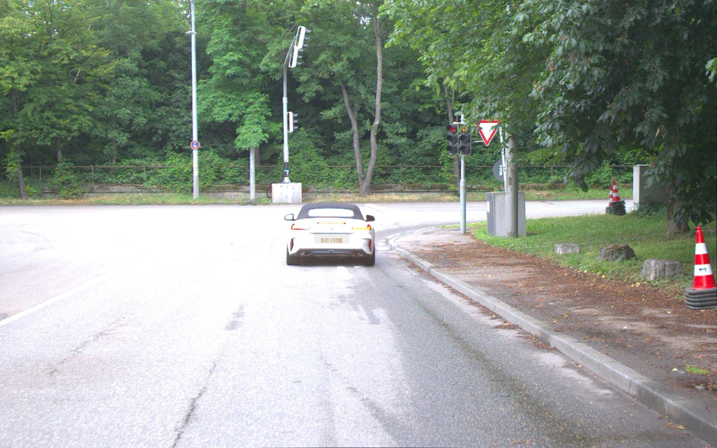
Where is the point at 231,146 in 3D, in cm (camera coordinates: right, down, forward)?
(-620, -362, 6378)

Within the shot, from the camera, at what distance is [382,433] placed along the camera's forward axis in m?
8.33

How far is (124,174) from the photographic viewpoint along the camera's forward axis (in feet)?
206

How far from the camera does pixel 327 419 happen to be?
28.9 ft

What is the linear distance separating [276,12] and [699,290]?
51.6 metres

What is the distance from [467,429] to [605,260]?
15372mm

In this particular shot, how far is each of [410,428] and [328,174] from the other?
54482 mm

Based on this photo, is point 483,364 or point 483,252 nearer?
point 483,364

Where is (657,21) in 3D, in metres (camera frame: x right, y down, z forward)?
(3.97, -2.59, 16.88)

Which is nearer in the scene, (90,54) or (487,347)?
(487,347)

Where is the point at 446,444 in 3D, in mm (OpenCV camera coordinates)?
(560, 1384, 7921)

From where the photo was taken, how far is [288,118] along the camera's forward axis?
65.3 m

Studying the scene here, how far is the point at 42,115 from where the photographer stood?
5937cm

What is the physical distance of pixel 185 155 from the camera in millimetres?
63406

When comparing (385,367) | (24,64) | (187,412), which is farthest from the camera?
(24,64)

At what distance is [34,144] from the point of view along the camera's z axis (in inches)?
2418

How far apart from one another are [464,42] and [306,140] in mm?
37333

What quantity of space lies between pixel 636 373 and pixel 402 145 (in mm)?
55501

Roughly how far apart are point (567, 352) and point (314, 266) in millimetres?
14747

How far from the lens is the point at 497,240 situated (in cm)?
3281

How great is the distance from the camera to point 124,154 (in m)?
62.4

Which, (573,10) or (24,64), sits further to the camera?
(24,64)

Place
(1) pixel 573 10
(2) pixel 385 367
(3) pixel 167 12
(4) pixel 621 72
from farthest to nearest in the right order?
(3) pixel 167 12, (4) pixel 621 72, (1) pixel 573 10, (2) pixel 385 367
